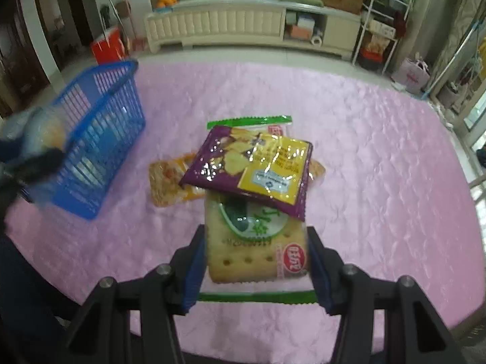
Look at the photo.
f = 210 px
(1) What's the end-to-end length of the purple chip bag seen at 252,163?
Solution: From one end to the other, the purple chip bag seen at 252,163 is roughly 6.5 cm.
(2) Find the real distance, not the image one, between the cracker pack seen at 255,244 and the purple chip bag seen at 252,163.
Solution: The 3D distance between the cracker pack seen at 255,244 and the purple chip bag seen at 252,163 comes to 4.2 cm.
